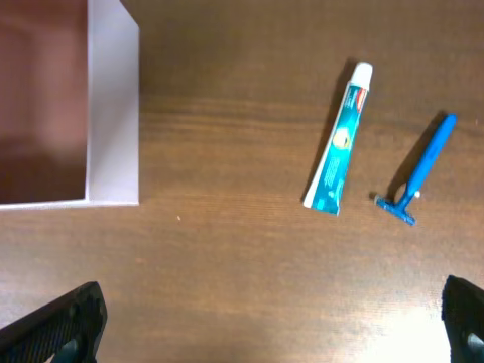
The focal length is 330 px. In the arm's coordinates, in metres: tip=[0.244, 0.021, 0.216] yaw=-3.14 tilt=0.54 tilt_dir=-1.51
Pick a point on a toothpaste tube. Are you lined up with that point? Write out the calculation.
Toothpaste tube: pixel (321, 198)
Going straight down, the gripper lands at: (270, 241)
Gap right in the picture: about 0.048 m
Gap up in the picture: about 0.042 m
Picture right, in the arm's axes = (cos(yaw), sin(yaw)) = (cos(-3.14), sin(-3.14)) = (-1.000, -0.002)
Picture up, in the arm's axes = (-sin(yaw), cos(yaw)) = (0.002, -1.000)
Move = gap right * picture right + gap up * picture up = 0.048 * (-1.000, -0.002) + 0.042 * (0.002, -1.000) = (-0.048, -0.042) m
New position = tip + move = (0.244, 0.021) + (-0.048, -0.042) = (0.196, -0.021) m
Length of the move = sqrt((-0.048)^2 + (-0.042)^2) = 0.064 m
Lined up (within 0.02 m)? 0.064 >= 0.02, so no
